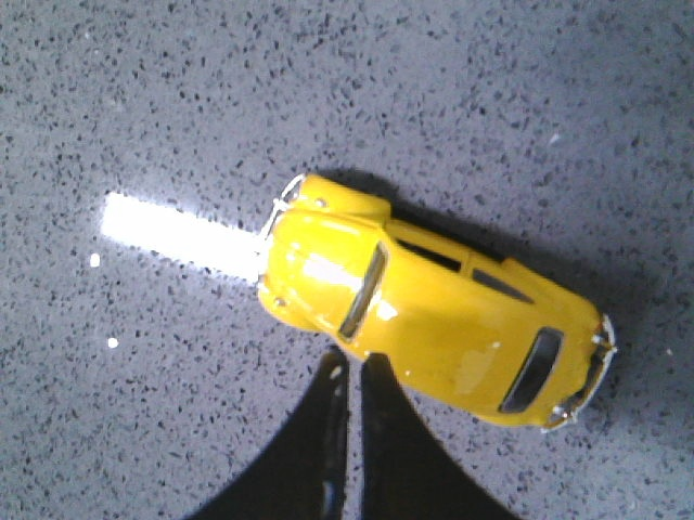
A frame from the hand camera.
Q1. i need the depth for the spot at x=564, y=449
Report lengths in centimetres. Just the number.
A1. 17.7

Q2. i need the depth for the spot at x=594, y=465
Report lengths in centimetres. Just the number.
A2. 17.5

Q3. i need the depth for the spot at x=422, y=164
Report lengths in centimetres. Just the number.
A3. 17.5

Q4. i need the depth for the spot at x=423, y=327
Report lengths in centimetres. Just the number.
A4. 14.1

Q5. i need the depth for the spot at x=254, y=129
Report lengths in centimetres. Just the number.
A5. 18.5

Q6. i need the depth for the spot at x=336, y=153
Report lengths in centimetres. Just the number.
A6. 18.0

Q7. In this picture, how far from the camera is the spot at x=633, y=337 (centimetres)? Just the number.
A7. 16.9

